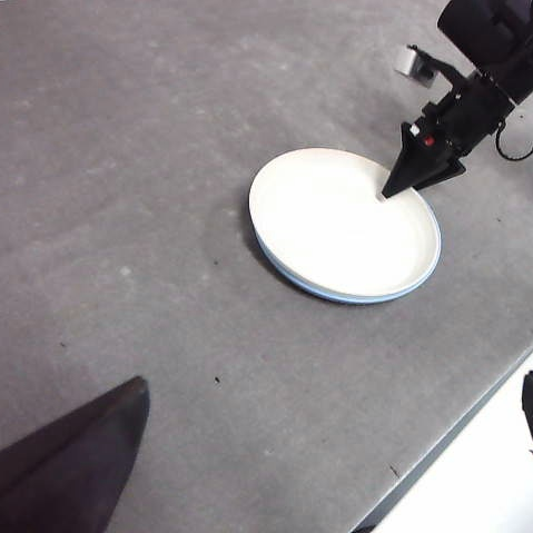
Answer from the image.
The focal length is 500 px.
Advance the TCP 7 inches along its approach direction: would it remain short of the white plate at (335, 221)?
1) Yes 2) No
1) Yes

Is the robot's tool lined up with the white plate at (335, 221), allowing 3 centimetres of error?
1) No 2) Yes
1) No

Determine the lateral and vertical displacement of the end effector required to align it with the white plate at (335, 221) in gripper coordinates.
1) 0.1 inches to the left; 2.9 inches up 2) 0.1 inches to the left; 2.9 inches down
2) 0.1 inches to the left; 2.9 inches down

